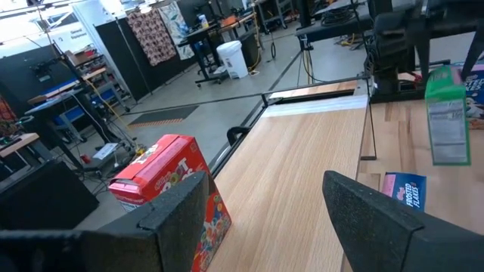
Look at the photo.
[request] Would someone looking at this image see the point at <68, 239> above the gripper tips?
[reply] Nope
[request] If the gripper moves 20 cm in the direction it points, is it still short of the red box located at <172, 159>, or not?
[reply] Nope
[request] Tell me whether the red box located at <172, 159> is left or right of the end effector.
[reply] Left
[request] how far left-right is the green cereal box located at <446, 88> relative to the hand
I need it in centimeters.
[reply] Right: 24.3 cm
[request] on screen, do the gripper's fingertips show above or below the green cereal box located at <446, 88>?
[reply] Below
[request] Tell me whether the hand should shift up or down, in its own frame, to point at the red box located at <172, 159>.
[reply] Down
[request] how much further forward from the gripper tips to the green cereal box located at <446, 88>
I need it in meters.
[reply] 0.211 m
